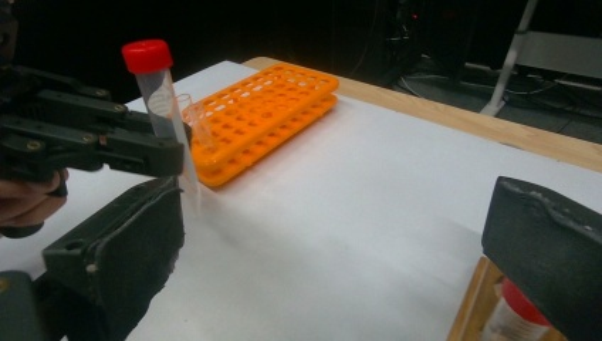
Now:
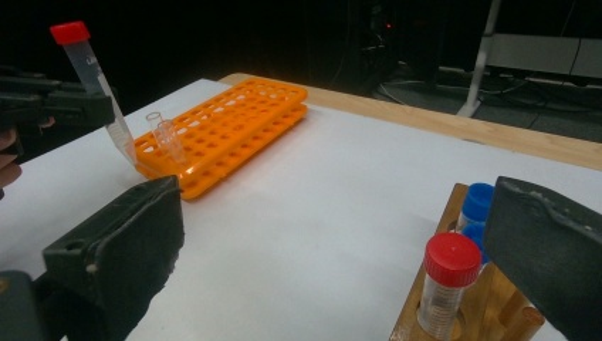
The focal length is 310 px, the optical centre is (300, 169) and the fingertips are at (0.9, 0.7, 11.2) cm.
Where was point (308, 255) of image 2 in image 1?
[336, 256]
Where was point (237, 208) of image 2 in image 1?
[262, 200]
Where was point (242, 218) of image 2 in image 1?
[267, 210]
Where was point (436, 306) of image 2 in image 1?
[506, 337]
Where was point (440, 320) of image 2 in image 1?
out of view
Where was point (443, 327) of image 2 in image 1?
out of view
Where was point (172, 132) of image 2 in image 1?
[199, 115]
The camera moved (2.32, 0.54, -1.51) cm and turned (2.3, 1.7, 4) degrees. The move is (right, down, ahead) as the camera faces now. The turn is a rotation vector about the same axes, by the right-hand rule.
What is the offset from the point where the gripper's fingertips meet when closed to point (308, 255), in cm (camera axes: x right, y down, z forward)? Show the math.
In image 1: (336, 256)
Lens distortion: small
Without the rotation = (336, 256) rotated by (-2.3, -1.7, -4) degrees = (334, 267)
Disparity in x = 334 - 308 = 26 px
Pixels from centre = 334 - 300 = 34 px
Depth = (focal length × move right - pixels from centre × move ahead) / disparity = (310 × 2.32 - 34 × (-1.51)) / 26 = (719.2 - (-51.34)) / 26 = 770.54 / 26 = 29.6 cm
Right of the camera = (x - centre x) × depth / focal length = (308 - 300) × 29.6 / 310 = 0.8 cm
Down from the camera = (y - centre y) × depth / focal length = (255 - 169) × 29.6 / 310 = 8.2 cm
Offset = (right, down, depth) - fingertips = (0.8, 8.2, 29.6) - (0.9, 0.7, 11.2) = (-0.1, 7.5, 18.4) cm
Between the fingers? no
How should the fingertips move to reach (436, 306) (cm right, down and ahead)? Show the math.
In image 1: (506, 337)
Lens distortion: small
Without the rotation = (506, 337) rotated by (-2.3, -1.7, -4) degrees = (509, 335)
Disparity in x = 509 - 436 = 73 px
Pixels from centre = 509 - 300 = 209 px
Depth = (focal length × move right - pixels from centre × move ahead) / disparity = (310 × 2.32 - 209 × (-1.51)) / 73 = (719.2 - (-315.59)) / 73 = 1034.79 / 73 = 14.2 cm
Right of the camera = (x - centre x) × depth / focal length = (436 - 300) × 14.2 / 310 = 6.2 cm
Down from the camera = (y - centre y) × depth / focal length = (306 - 169) × 14.2 / 310 = 6.3 cm
Offset = (right, down, depth) - fingertips = (6.2, 6.3, 14.2) - (0.9, 0.7, 11.2) = (5.3, 5.6, 3.0) cm
Between the fingers? no
